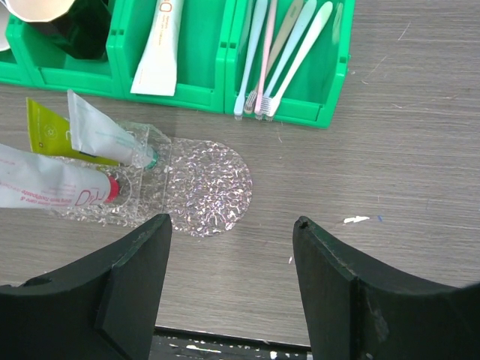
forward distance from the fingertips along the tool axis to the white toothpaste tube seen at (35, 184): 5.2 centimetres
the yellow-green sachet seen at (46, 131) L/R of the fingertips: left
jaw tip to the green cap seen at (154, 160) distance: 26.0 centimetres
